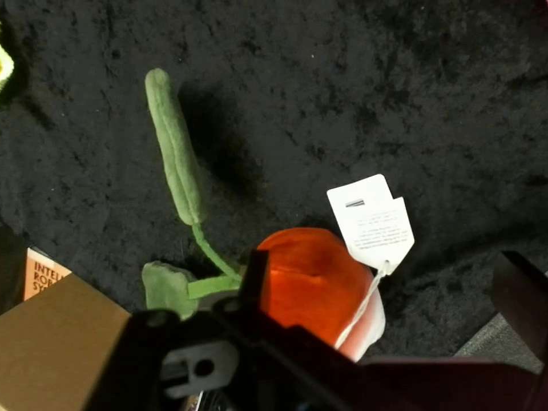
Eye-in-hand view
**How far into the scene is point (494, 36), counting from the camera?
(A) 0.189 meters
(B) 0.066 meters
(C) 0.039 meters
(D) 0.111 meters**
A

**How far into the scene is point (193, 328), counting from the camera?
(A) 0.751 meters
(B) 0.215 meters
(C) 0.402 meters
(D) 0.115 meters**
D

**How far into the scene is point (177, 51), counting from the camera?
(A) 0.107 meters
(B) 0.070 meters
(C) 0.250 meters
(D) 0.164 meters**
C

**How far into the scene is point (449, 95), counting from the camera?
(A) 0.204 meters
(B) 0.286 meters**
A

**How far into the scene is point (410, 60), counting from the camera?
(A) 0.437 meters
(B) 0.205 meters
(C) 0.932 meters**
B

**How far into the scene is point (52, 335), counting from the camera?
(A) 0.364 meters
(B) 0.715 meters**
B

